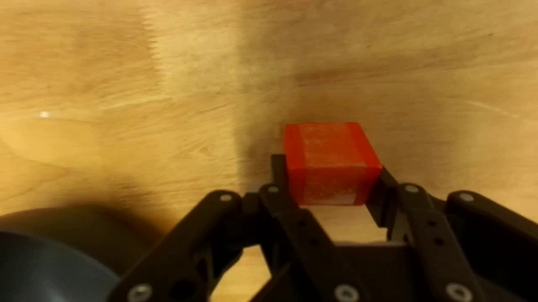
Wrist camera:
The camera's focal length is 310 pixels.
The orange block at (332, 144) — how wide is it in reality? Tell me briefly.

1.7 in or so.

How far is the bowl at (50, 268) from me, looking through this camera? Tell me briefly.

9.6 in, roughly.

